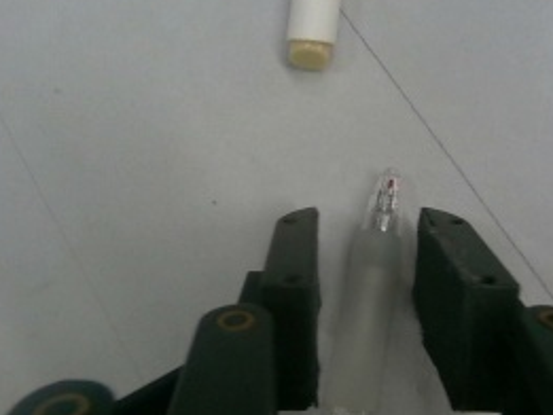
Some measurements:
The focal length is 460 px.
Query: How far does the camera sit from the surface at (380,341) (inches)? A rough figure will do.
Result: 4 inches.
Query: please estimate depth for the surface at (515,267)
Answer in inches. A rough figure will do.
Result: 4 inches.
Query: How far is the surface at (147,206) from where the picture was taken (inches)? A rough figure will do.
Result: 5 inches.
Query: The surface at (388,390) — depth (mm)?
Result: 103 millimetres.
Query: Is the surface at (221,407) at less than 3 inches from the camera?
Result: Yep.
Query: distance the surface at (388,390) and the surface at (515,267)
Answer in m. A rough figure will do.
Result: 0.04 metres.
